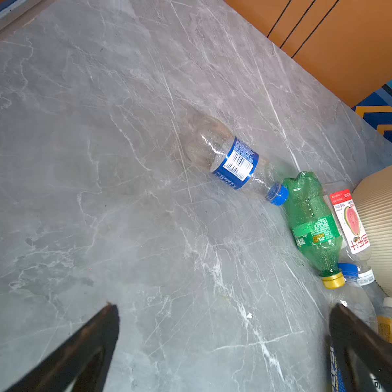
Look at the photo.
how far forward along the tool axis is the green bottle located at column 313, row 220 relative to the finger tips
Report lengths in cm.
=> 19.7 cm
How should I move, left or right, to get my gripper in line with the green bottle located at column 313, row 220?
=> Right
